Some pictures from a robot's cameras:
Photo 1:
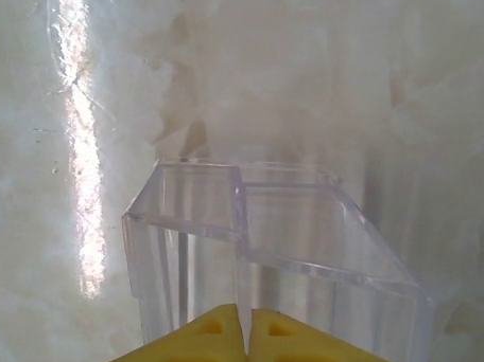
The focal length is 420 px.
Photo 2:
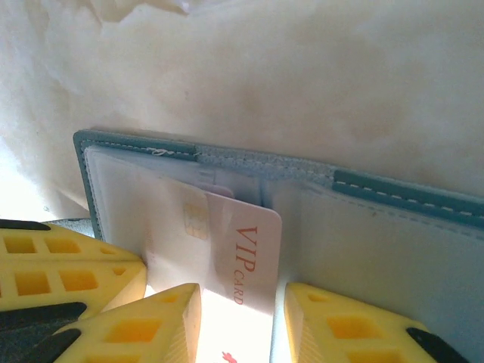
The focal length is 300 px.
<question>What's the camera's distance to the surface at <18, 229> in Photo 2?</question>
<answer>approximately 10 centimetres</answer>
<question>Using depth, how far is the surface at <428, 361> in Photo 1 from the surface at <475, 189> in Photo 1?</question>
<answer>approximately 7 centimetres</answer>
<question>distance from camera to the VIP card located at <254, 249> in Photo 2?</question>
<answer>approximately 8 centimetres</answer>
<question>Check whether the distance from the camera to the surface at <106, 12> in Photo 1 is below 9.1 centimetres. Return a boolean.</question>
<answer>false</answer>
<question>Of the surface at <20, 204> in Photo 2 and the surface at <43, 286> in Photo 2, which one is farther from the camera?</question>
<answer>the surface at <20, 204> in Photo 2</answer>
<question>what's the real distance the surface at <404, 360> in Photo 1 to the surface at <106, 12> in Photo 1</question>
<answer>approximately 17 centimetres</answer>
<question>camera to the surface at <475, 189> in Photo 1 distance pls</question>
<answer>approximately 14 centimetres</answer>
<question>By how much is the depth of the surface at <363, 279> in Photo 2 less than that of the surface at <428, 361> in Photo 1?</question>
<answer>8 centimetres</answer>
